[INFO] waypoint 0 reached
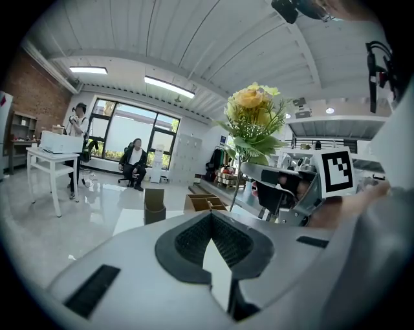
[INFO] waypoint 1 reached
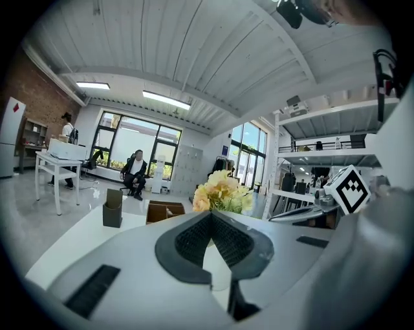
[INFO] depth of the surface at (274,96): 1.54 m.
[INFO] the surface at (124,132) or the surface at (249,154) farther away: The surface at (249,154).
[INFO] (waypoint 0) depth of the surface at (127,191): 1.88 m.
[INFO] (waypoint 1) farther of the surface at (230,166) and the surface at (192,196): The surface at (230,166).
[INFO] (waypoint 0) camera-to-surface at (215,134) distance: 4.38 m.
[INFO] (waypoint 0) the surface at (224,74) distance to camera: 1.55 m.
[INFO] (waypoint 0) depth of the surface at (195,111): 3.49 m.
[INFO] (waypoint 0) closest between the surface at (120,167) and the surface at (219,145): The surface at (120,167).
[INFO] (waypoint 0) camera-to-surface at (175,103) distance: 3.08 m.
